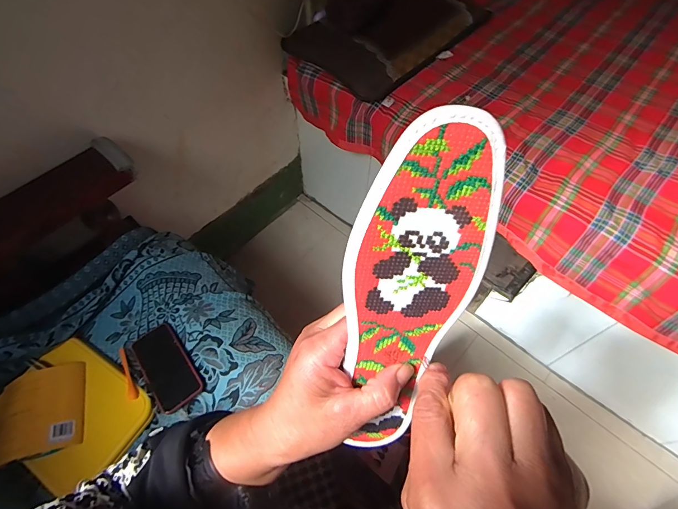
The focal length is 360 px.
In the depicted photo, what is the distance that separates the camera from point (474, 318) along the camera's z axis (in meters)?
1.181

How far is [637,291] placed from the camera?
0.688 metres

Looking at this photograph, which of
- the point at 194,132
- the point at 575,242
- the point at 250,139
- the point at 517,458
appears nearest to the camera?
the point at 517,458

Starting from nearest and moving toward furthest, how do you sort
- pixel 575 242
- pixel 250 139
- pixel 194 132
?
pixel 575 242 < pixel 194 132 < pixel 250 139

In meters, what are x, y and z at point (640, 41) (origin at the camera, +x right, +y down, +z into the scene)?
(0.843, -0.594, 1.033)

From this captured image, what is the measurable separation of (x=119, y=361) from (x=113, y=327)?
0.076 meters

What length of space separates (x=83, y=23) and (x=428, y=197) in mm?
693

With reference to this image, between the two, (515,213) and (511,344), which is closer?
(515,213)

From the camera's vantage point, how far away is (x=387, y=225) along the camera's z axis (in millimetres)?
176

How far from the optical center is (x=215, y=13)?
72.6cm

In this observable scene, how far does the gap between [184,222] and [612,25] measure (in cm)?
138.2

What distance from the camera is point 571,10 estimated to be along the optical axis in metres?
1.131

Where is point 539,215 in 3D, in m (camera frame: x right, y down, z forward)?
(0.405, -0.077, 0.741)

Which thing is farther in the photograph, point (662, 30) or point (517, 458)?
point (662, 30)

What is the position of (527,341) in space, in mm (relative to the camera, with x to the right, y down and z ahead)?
(553, 257, 1072)

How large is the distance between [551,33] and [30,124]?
4.296 feet

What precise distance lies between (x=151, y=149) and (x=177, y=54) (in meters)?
0.215

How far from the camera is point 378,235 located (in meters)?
0.178

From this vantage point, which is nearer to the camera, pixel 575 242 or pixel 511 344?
pixel 575 242

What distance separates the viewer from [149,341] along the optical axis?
701 millimetres

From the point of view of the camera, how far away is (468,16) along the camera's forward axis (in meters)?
1.049

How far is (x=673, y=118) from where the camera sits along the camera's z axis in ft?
2.825

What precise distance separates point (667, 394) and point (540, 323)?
0.957ft
